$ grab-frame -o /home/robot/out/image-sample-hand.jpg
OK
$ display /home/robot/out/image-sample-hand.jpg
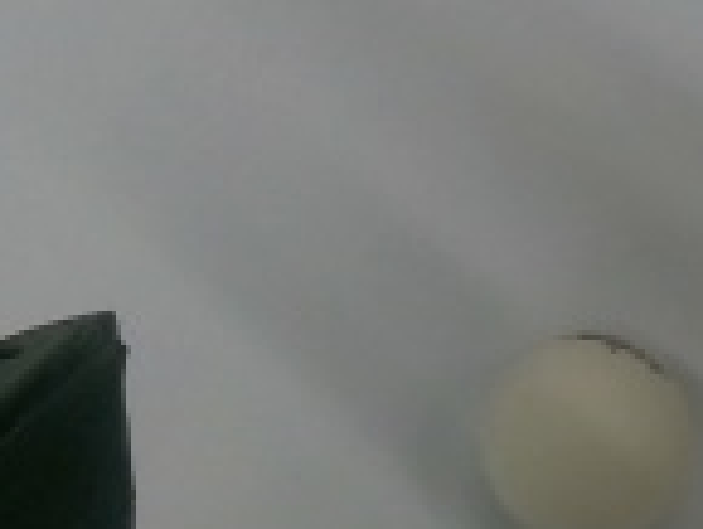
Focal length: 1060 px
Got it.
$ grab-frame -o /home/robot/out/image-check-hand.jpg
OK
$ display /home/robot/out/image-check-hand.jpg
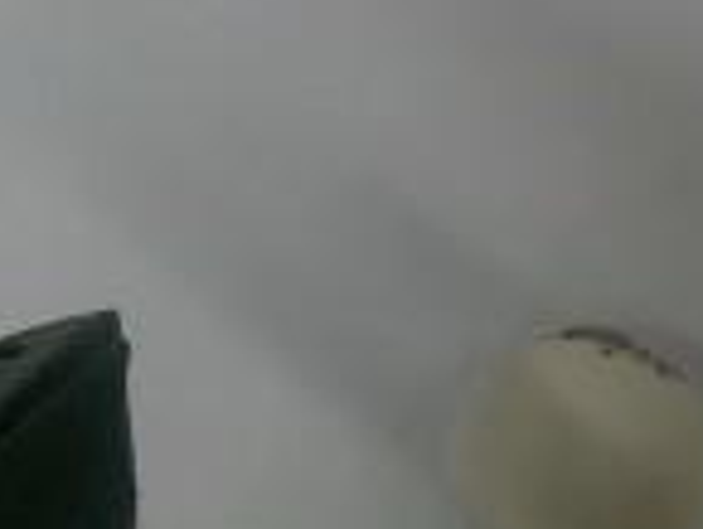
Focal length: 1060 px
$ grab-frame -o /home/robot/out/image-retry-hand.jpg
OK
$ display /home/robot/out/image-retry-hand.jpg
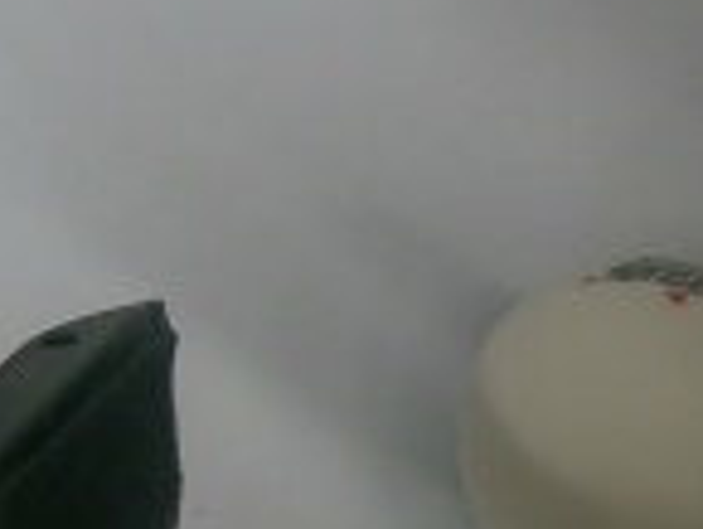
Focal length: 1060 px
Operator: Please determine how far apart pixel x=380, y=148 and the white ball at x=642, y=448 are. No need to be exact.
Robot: The vector from pixel x=380, y=148 to the white ball at x=642, y=448 has a length of 6cm.
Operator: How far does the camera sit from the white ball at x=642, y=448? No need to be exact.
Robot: The white ball at x=642, y=448 has a depth from the camera of 10cm.
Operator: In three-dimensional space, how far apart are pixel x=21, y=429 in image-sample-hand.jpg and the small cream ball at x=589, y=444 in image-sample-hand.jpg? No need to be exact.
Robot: From pixel x=21, y=429 in image-sample-hand.jpg to the small cream ball at x=589, y=444 in image-sample-hand.jpg it is 13cm.
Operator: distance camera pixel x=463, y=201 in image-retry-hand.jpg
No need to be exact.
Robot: Pixel x=463, y=201 in image-retry-hand.jpg lies at roughly 14cm from the camera.
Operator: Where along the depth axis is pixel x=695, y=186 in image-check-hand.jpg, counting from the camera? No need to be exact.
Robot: The distance from the camera to pixel x=695, y=186 in image-check-hand.jpg is 18cm.
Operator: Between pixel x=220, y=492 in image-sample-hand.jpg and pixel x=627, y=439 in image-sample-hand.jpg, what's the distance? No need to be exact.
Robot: Between pixel x=220, y=492 in image-sample-hand.jpg and pixel x=627, y=439 in image-sample-hand.jpg, the distance is 9cm.
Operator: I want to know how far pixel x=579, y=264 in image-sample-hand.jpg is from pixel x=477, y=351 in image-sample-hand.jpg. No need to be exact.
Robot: The distance of pixel x=579, y=264 in image-sample-hand.jpg from pixel x=477, y=351 in image-sample-hand.jpg is about 3cm.
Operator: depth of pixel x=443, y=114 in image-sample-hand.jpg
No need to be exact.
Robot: The image puts pixel x=443, y=114 in image-sample-hand.jpg at a depth of 24cm.
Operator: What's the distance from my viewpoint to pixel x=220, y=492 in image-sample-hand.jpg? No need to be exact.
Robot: As far as I can tell, pixel x=220, y=492 in image-sample-hand.jpg is 22cm from the camera.
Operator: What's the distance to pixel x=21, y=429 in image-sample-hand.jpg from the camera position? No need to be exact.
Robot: Pixel x=21, y=429 in image-sample-hand.jpg is at a depth of 8cm.
